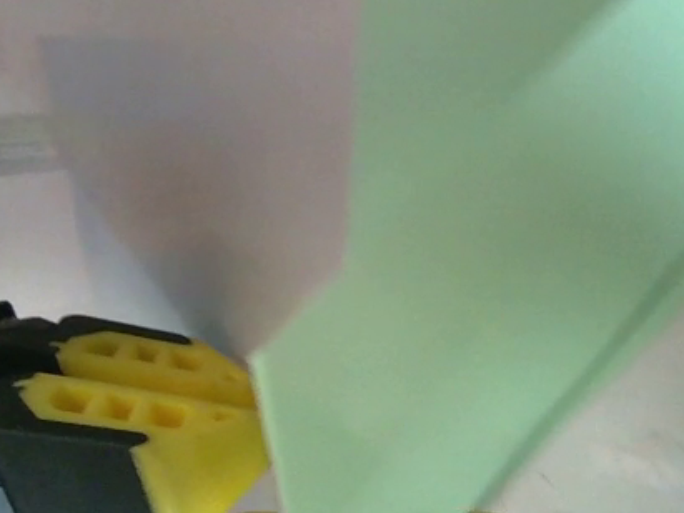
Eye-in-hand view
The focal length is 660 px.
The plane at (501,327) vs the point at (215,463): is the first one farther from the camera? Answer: No
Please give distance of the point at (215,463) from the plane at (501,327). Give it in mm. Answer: About 82 mm
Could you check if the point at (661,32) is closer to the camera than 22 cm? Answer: Yes
